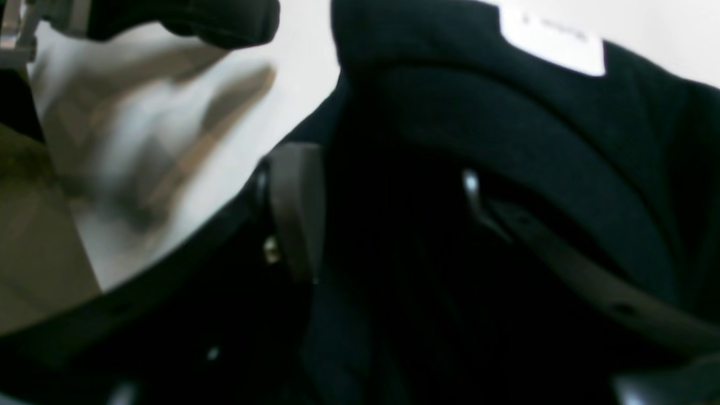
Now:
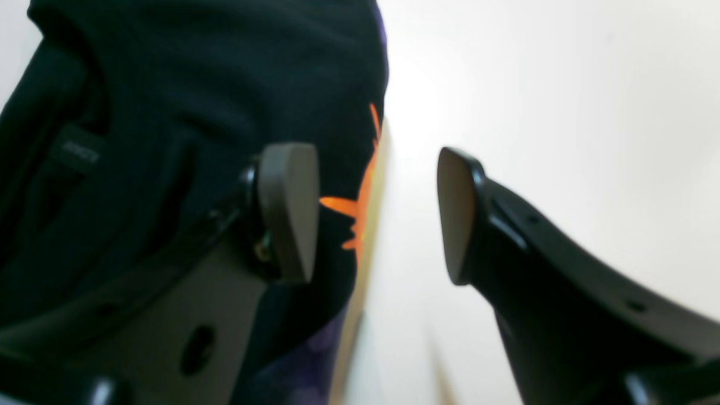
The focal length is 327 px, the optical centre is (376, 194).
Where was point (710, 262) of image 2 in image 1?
out of view
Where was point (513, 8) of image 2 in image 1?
out of view
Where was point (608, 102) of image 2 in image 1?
out of view
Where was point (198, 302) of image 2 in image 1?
on the gripper
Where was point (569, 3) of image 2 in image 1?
out of view
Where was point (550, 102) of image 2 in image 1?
out of view
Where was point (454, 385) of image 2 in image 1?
out of view
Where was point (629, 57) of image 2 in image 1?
out of view
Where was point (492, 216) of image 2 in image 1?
on the gripper
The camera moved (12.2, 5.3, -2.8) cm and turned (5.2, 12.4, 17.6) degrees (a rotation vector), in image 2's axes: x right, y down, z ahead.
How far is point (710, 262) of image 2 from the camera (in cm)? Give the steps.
Same point in image 1: out of view, so can't triangulate
Depth by eye ≈ 22.0 cm
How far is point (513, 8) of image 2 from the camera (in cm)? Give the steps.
Same point in image 1: out of view, so can't triangulate
Depth by eye ≈ 26.3 cm
